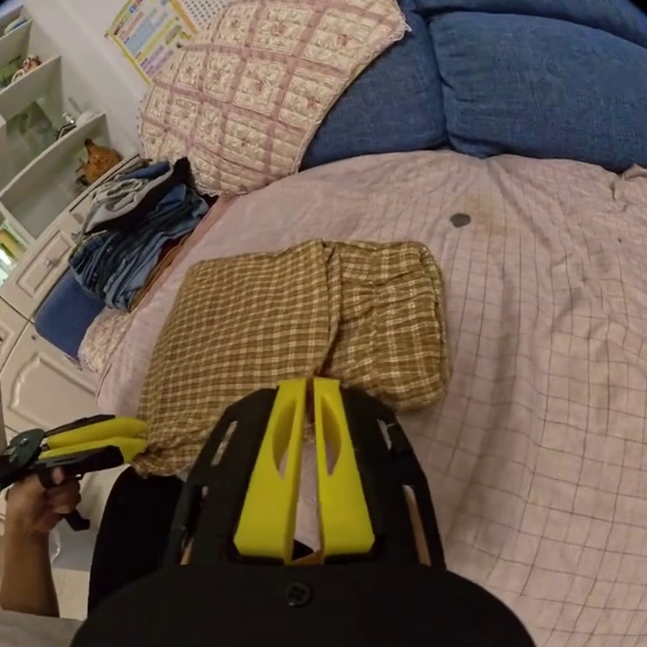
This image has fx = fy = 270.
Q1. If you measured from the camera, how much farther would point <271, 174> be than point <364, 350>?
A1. 46 centimeters

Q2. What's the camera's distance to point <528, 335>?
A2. 19 centimeters

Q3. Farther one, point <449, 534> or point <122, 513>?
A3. point <122, 513>

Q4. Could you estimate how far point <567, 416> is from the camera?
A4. 14 centimeters

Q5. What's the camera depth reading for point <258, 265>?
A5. 32 centimeters

